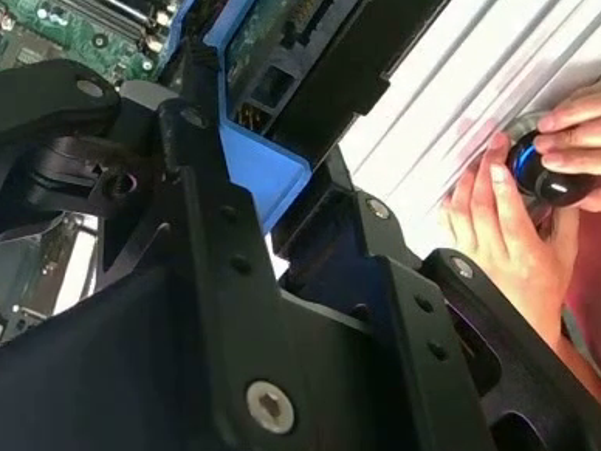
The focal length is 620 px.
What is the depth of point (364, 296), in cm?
10.0
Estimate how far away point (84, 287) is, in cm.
46.7
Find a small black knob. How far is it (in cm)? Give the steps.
Pixel: (559, 189)
Edges: (512, 147), (577, 201)
Span in the image = √((577 − 512)² + (201 − 147)²) = 85 px
Physical span ≈ 6.2 cm
Distance = focal length × physical span ÷ span in the image = 620 × 6.2 ÷ 85 = 45.2 cm
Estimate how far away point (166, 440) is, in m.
0.063
